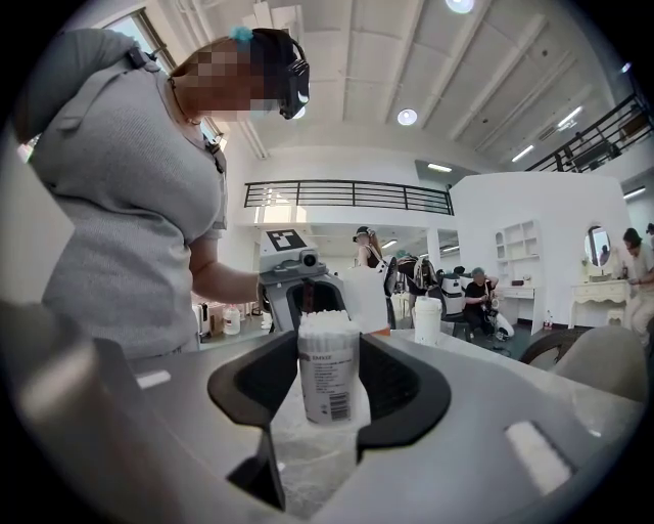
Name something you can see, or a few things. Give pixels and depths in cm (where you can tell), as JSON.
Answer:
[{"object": "white cup", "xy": [427, 318], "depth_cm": 42.2}, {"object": "container", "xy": [328, 374]}]

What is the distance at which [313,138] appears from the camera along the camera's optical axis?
4135 mm

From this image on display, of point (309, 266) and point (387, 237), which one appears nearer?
point (309, 266)

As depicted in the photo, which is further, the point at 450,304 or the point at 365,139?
the point at 365,139

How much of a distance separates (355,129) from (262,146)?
9.907ft

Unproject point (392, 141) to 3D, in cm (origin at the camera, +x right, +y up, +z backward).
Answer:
(204.7, 382.3, -420.4)

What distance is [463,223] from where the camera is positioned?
3.360m

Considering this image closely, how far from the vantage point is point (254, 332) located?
2.545 m

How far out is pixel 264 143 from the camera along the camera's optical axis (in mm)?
4059

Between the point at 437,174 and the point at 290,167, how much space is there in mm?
5512

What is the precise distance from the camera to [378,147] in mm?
4175

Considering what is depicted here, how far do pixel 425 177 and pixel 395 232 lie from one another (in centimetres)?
282.7

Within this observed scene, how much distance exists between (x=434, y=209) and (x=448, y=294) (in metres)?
2.752

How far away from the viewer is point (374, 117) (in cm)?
398.5

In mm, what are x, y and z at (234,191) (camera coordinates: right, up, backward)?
(-2535, 1702, -3465)

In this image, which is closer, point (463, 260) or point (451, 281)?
point (451, 281)

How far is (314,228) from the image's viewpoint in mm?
4371

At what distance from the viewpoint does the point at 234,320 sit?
2.252 m
